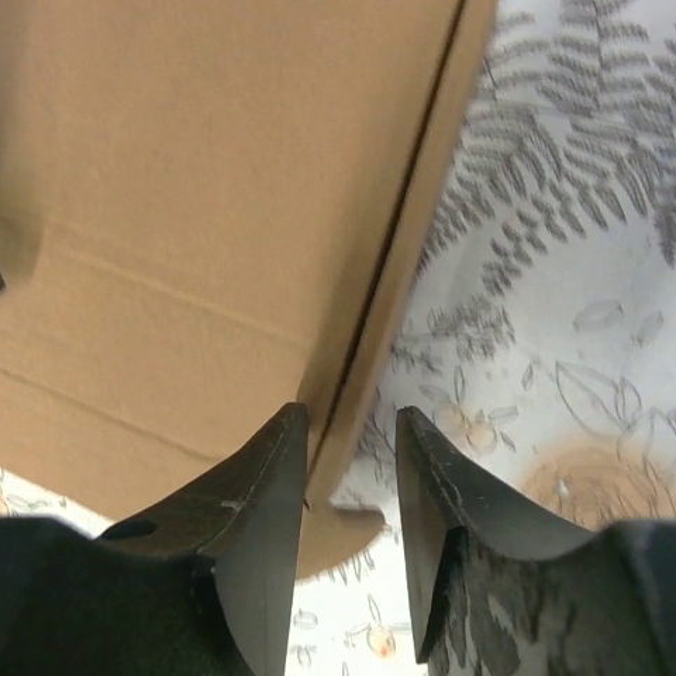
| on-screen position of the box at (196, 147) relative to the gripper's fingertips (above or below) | above |
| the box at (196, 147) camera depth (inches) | 6 |
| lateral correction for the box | left |
